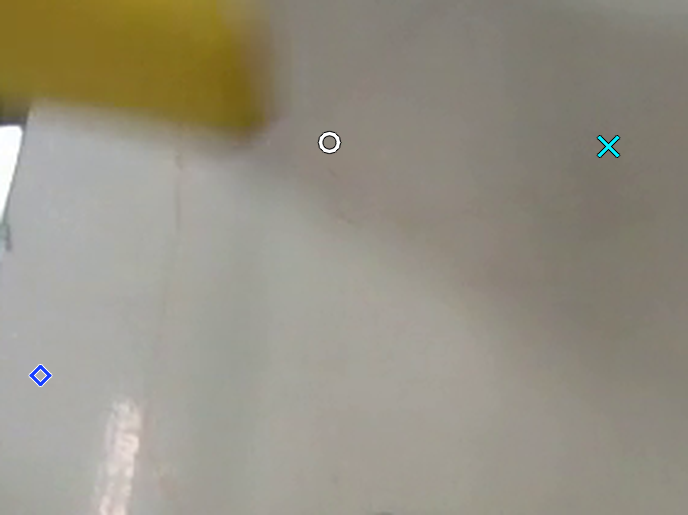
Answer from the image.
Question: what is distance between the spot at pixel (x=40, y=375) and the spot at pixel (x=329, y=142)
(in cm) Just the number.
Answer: 11.5

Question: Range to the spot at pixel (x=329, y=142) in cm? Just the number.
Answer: 31.6

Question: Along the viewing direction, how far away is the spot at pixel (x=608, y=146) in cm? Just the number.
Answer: 30.3

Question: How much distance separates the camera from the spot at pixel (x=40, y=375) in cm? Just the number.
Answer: 28.1

